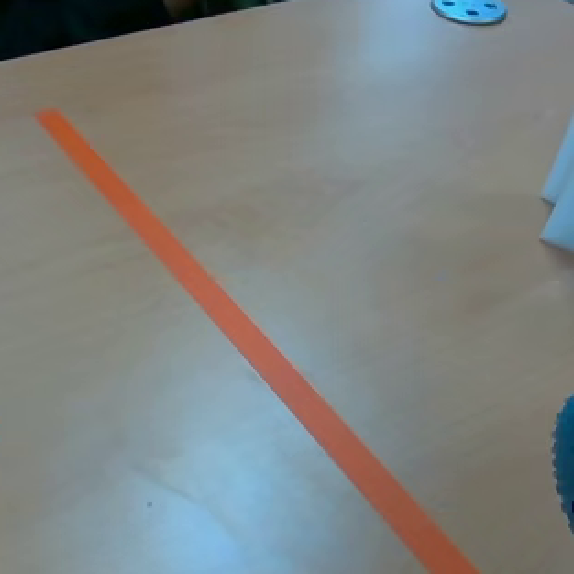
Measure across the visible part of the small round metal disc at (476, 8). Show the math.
True size ≈ 6.8 cm
Edges: (431, 2), (504, 12)
Apparent size = √((504 − 431)² + (12 − 2)²) = 74 px
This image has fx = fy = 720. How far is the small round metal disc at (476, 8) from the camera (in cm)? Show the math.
Depth = focal length × true size / apparent size = 720 × 6.8 / 74 = 66.2 cm
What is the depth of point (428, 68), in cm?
60.5
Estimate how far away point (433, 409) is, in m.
0.37
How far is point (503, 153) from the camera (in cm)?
52.8
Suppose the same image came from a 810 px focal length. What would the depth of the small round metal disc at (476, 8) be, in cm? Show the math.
Depth = focal length × true size / apparent size = 810 × 6.8 / 74 = 74.4 cm
